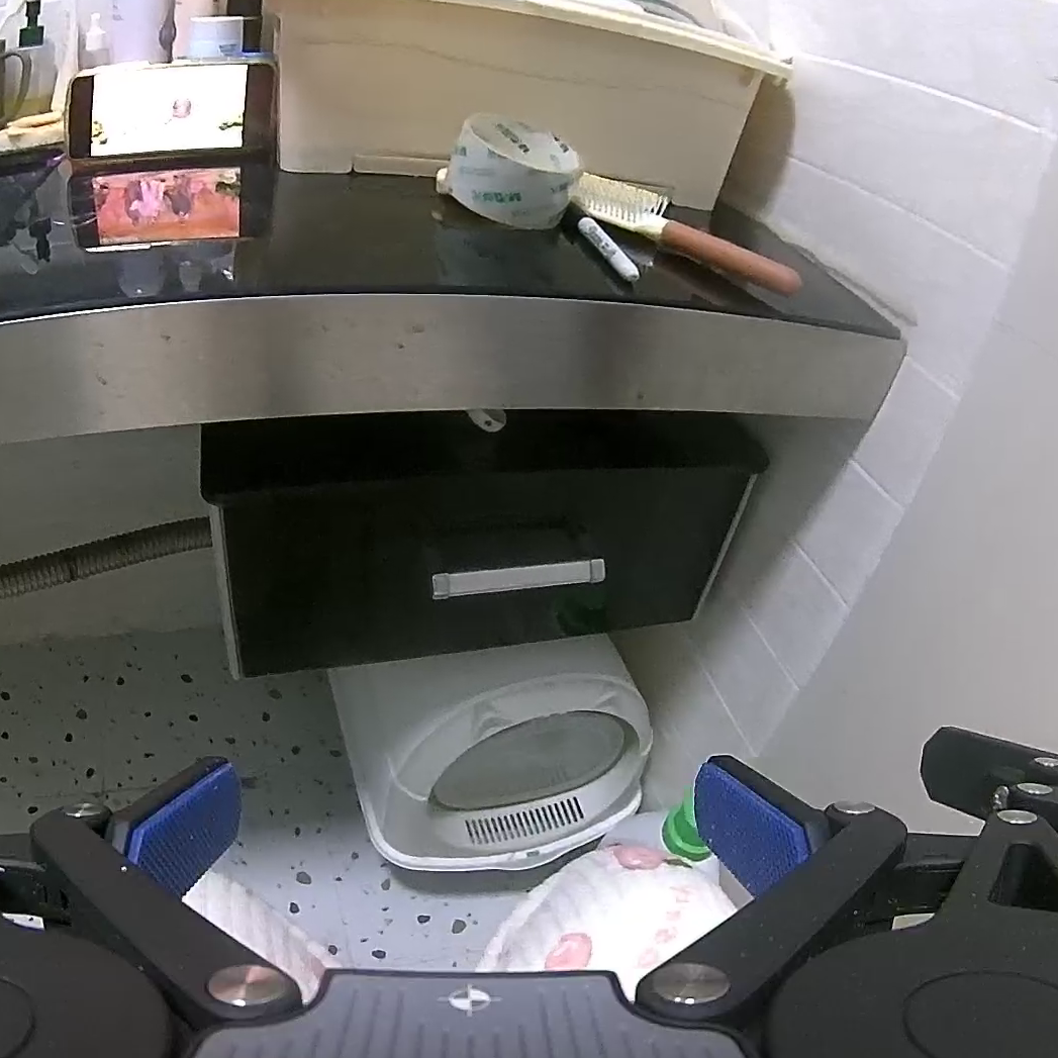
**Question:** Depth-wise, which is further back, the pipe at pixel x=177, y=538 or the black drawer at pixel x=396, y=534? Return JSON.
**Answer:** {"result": "pipe"}

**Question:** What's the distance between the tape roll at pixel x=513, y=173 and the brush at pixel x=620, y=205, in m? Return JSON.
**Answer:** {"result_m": 0.087}

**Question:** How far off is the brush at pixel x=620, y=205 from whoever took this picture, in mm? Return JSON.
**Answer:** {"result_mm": 436}

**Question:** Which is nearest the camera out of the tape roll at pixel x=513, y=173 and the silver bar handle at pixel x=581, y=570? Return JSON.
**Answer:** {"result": "tape roll"}

